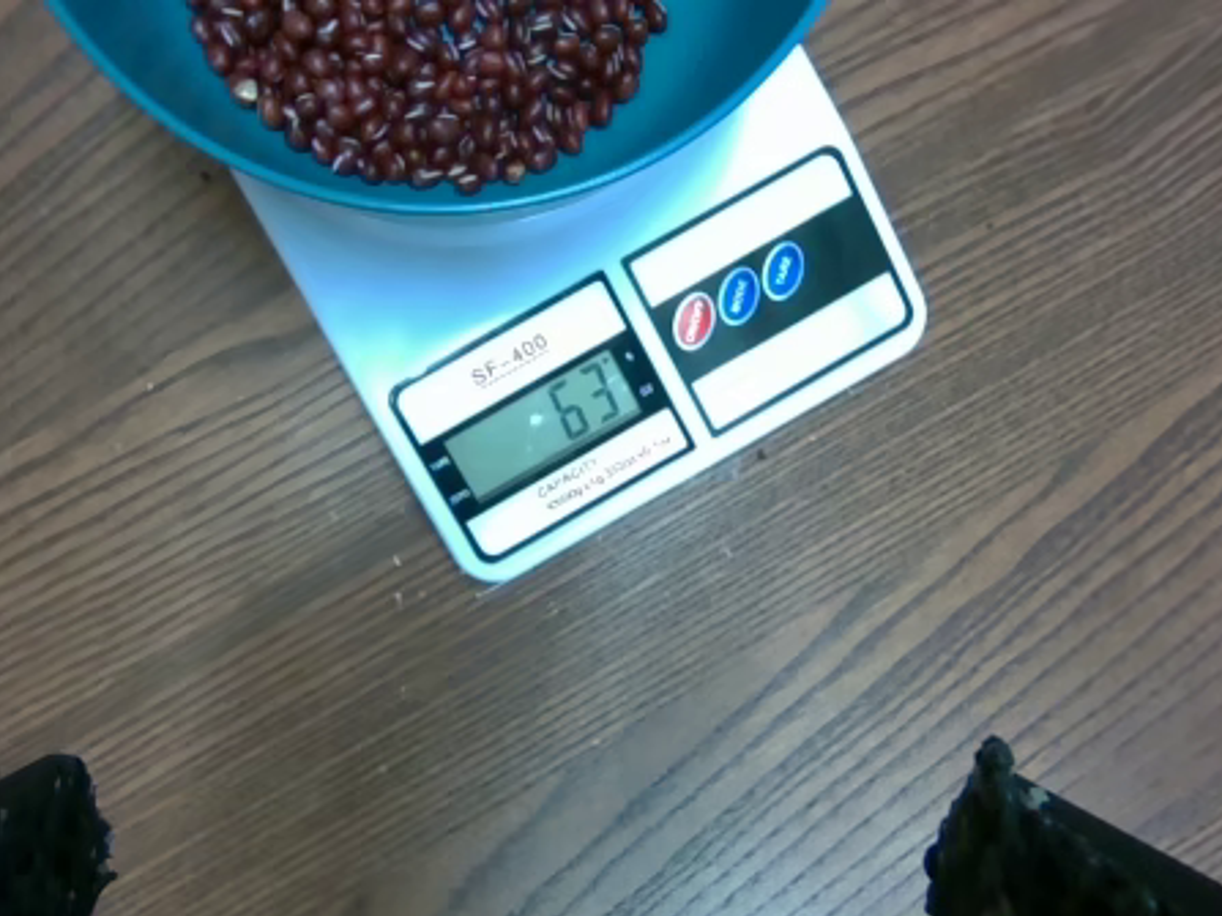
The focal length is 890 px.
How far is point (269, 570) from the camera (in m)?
0.258
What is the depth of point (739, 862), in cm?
26.7
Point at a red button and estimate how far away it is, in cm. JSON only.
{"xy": [695, 315], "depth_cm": 24.4}
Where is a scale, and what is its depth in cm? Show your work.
Location: (586, 340)
Opposite edges: (358, 387), (841, 120)
Size in the image = √((841 − 358)² + (387 − 120)²) = 552 px
Actual size ≈ 15.1 cm
Depth = focal length × actual size / size in the image = 890 × 15.1 / 552 = 24.3 cm
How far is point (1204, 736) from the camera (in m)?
0.273
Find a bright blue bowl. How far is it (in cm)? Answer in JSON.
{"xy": [728, 42], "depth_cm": 19.2}
